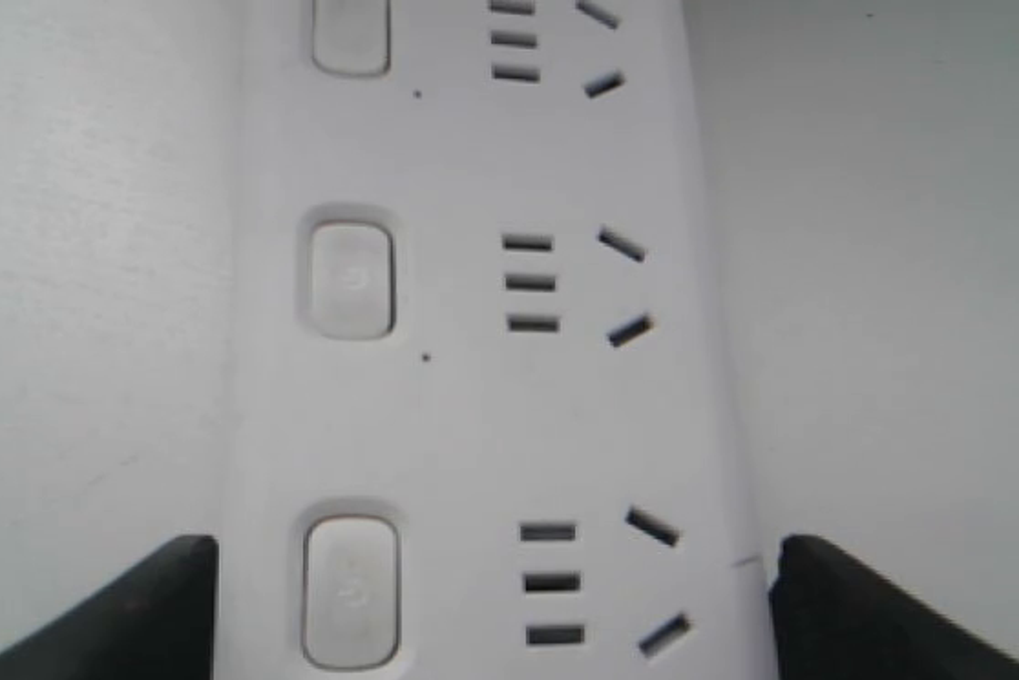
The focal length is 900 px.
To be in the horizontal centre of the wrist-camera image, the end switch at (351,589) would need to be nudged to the right.
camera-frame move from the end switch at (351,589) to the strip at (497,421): 1.8 centimeters to the right, 2.0 centimeters up and 0.9 centimeters forward
